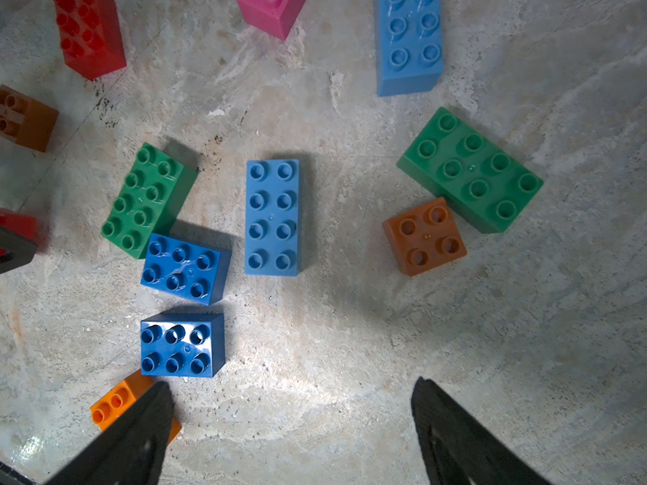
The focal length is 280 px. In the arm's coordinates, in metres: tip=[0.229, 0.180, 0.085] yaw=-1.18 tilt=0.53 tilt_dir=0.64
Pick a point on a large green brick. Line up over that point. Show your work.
Large green brick: pixel (457, 164)
Where the gripper would land: (304, 330)
Error right in the image ≈ 0.083 m
Error up in the image ≈ 0.090 m
Image right, in the arm's axes = (cos(yaw), sin(yaw)) = (cos(-1.18), sin(-1.18)) = (0.381, -0.925)
Image up, in the arm's axes = (-sin(yaw), cos(yaw)) = (0.925, 0.381)
Move = error right · image right + error up · image up = 0.083 · (0.381, -0.925) + 0.090 · (0.925, 0.381) = (0.115, -0.042) m
New position = tip + move = (0.229, 0.180) + (0.115, -0.042) = (0.344, 0.138) m
Length of the move = √(0.115² + (-0.042)²) = 0.122 m
Lined up before moving (within 0.02 m)? 0.122 ≥ 0.02, so no
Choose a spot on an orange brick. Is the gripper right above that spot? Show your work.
Orange brick: pixel (422, 233)
Where the gripper would land: (304, 330)
Error right in the image ≈ 0.066 m
Error up in the image ≈ 0.057 m
Image right, in the arm's axes = (cos(yaw), sin(yaw)) = (cos(-1.18), sin(-1.18)) = (0.381, -0.925)
Image up, in the arm's axes = (-sin(yaw), cos(yaw)) = (0.925, 0.381)
Move = error right · image right + error up · image up = 0.066 · (0.381, -0.925) + 0.057 · (0.925, 0.381) = (0.078, -0.039) m
New position = tip + move = (0.229, 0.180) + (0.078, -0.039) = (0.307, 0.141) m
Length of the move = √(0.078² + (-0.039)²) = 0.087 m
Lined up (within 0.02 m)? 0.087 ≥ 0.02, so no
